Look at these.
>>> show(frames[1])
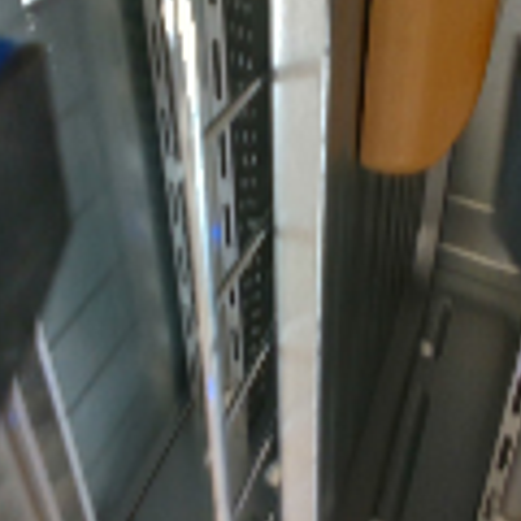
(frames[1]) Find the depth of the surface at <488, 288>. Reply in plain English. About 11.6 inches.
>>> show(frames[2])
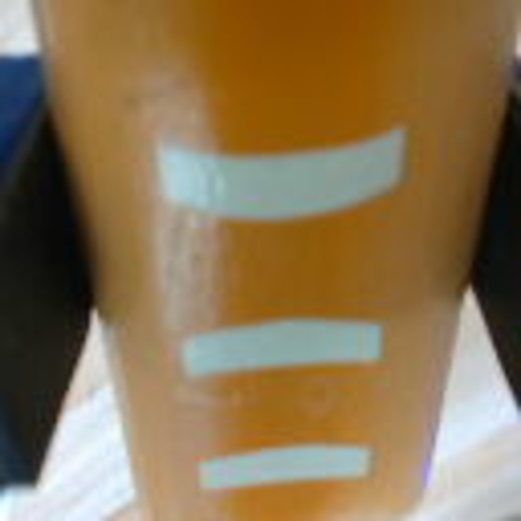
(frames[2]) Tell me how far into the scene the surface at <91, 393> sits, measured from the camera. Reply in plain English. Its depth is about 10.7 inches.
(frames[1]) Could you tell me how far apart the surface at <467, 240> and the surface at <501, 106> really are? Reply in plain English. 2.3 inches or so.
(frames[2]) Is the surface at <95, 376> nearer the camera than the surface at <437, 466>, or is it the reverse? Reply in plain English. The surface at <95, 376> is in front.
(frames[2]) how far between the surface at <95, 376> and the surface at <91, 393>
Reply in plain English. Close to 0.4 inches.
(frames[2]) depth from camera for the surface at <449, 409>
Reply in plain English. 11.5 inches, roughly.
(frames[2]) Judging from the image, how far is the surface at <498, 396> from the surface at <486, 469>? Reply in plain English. Around 1.9 inches, point to point.
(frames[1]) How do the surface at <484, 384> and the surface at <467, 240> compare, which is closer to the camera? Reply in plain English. Looks like the surface at <484, 384>.
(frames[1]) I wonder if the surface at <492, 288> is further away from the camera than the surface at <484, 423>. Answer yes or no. Yes.
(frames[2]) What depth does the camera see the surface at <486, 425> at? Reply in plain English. 11.8 inches.
